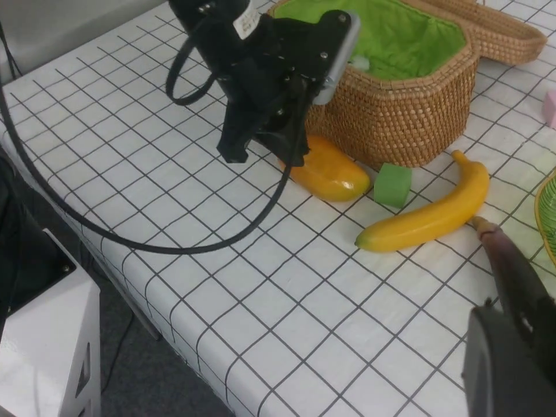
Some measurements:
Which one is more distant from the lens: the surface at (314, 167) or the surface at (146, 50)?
The surface at (146, 50) lies farther out.
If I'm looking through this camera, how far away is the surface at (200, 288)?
It's about 22 in away.
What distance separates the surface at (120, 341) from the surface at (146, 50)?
35 in
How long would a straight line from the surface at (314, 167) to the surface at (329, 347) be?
It comes to 8 in.
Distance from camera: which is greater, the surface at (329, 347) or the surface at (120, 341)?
The farther one is the surface at (120, 341).
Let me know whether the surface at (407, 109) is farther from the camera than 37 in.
No
